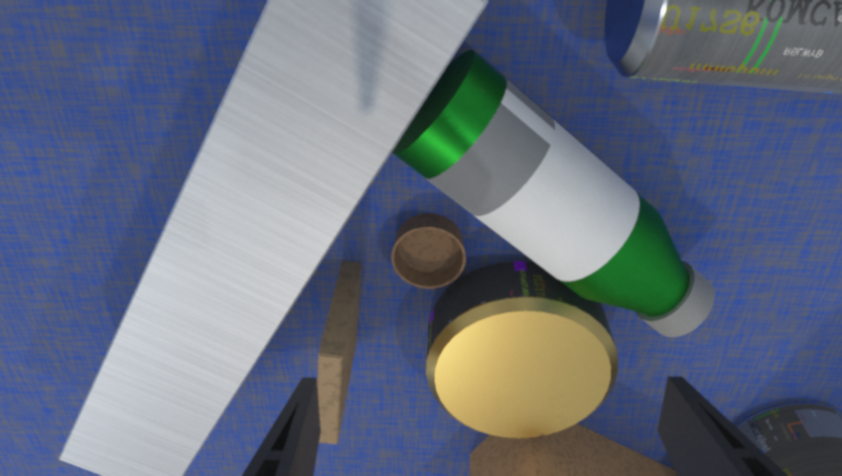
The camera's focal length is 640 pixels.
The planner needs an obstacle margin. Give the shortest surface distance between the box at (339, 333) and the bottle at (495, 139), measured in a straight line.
6.3 cm
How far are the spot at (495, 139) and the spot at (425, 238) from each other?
8.0 cm
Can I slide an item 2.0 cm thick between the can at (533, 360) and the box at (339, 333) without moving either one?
Yes
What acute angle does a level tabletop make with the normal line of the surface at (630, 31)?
0°
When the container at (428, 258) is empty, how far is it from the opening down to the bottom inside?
1.0 cm
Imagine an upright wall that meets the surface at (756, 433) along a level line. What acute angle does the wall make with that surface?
0°
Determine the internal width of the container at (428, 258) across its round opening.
3.0 cm
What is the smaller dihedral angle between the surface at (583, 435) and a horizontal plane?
90°
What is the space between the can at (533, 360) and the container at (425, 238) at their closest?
0.6 cm
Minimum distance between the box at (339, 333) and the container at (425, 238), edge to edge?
1.7 cm
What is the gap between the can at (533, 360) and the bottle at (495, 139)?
0.4 cm
